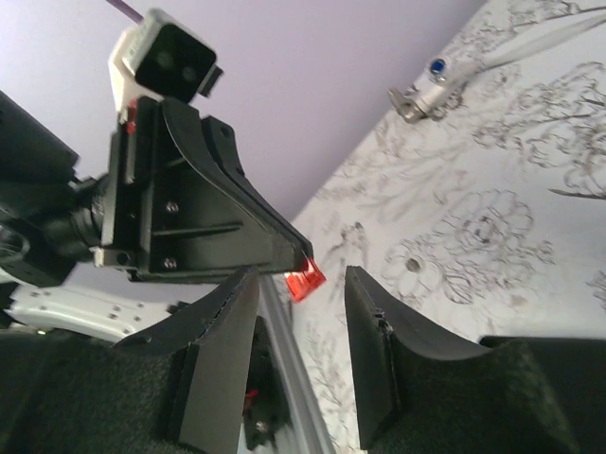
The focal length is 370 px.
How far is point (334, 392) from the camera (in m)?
0.41
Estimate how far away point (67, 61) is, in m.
0.58
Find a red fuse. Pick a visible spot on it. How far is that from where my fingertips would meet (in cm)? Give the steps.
Where the fingertips would meet: at (291, 274), depth ≈ 14.9 cm
Red fuse: at (305, 280), depth ≈ 16.5 cm
Forward = object depth - fingertip depth = 16.5 - 14.9 = 1.6 cm
Right of the fingertips ≈ 0.5 cm
Down from the fingertips ≈ 0.5 cm
Distance = √(forward² + right² + down²) = √(1.6² + 0.5² + 0.5²) = 1.7 cm
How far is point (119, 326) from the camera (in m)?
0.42
